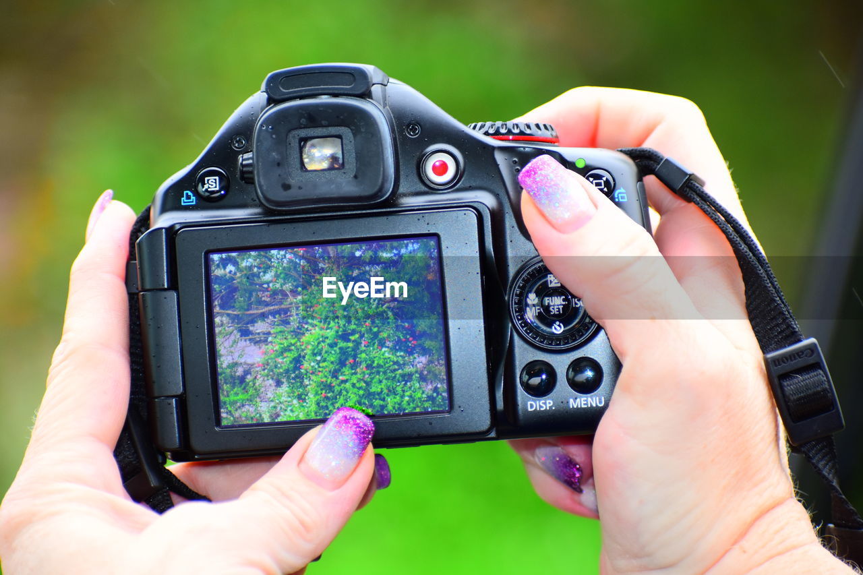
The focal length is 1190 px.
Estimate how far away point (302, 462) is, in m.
0.26
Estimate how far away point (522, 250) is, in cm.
27.9
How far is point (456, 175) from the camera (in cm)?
28.0
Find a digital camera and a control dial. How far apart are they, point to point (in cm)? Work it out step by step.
Digital camera: pixel (363, 276), depth ≈ 27.4 cm
Control dial: pixel (517, 131), depth ≈ 28.2 cm
Difference in the image plane ≈ 5.0 cm
Depth difference = 28.2 − 27.4 = 0.8 cm
Distance = √(difference in the image plane² + depth difference²) = √(5.0² + 0.8²) = 5.1 cm
